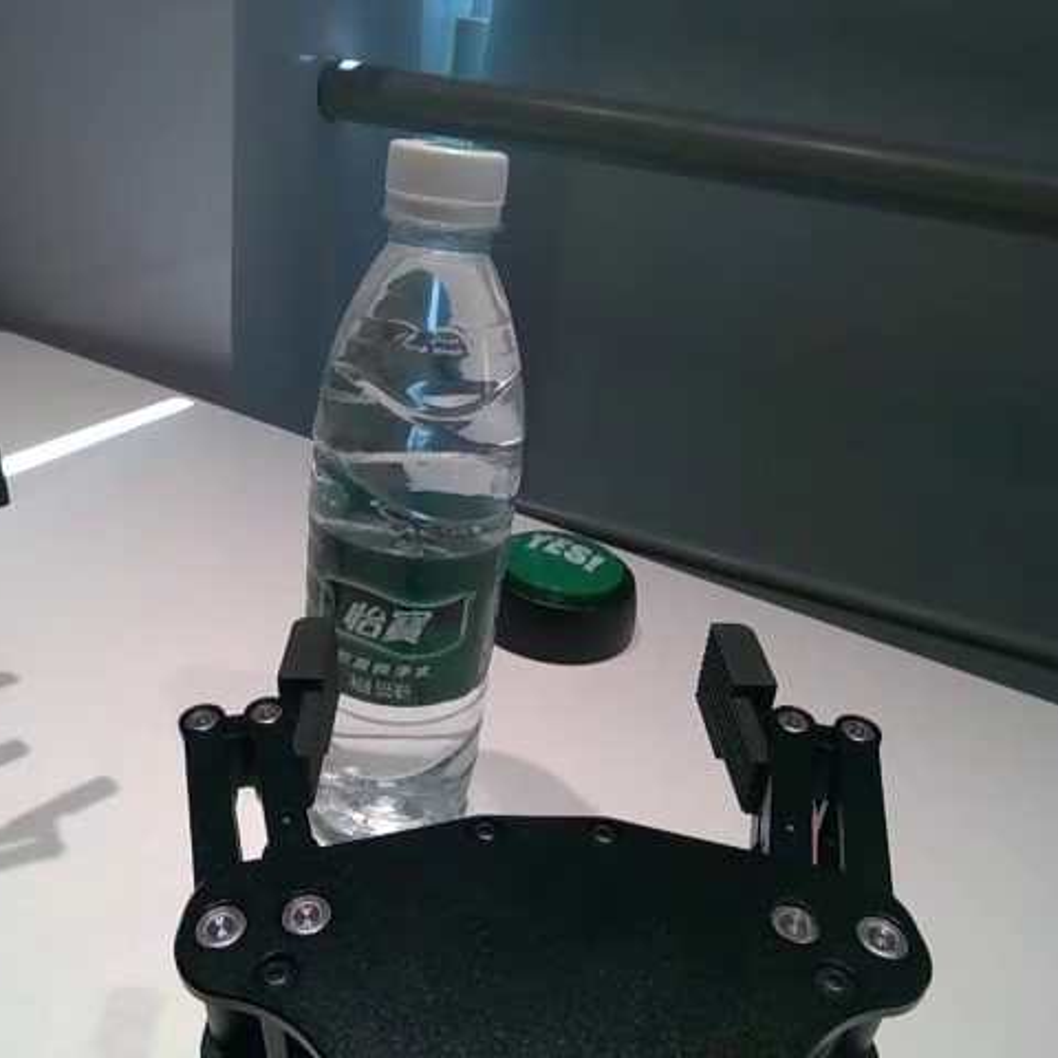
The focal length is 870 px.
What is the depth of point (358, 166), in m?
0.831
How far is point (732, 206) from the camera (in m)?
0.875
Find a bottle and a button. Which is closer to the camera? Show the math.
Bottle: at (413, 477), depth ≈ 23.5 cm
Button: at (563, 585), depth ≈ 41.3 cm
Compare the depths: 23.5 < 41.3
Closer to the camera: bottle
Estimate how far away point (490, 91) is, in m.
0.702
